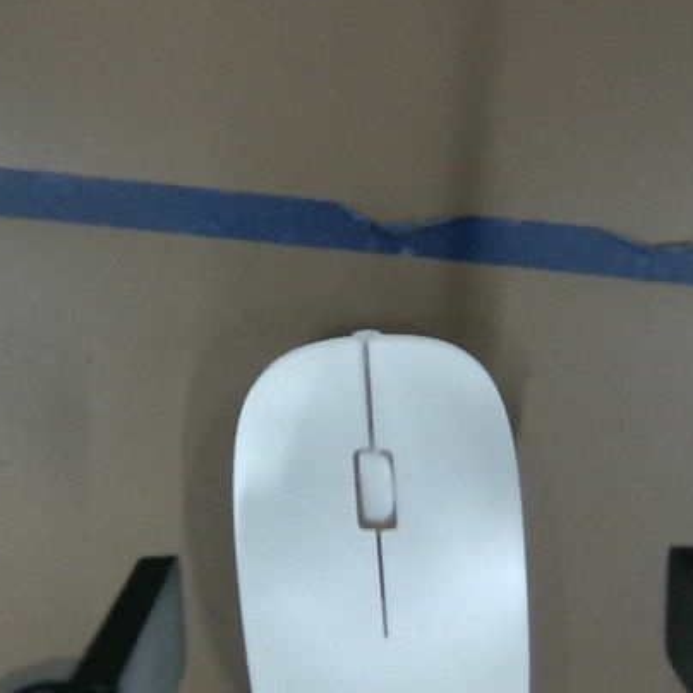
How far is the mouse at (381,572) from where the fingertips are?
It measures 1.0 centimetres.
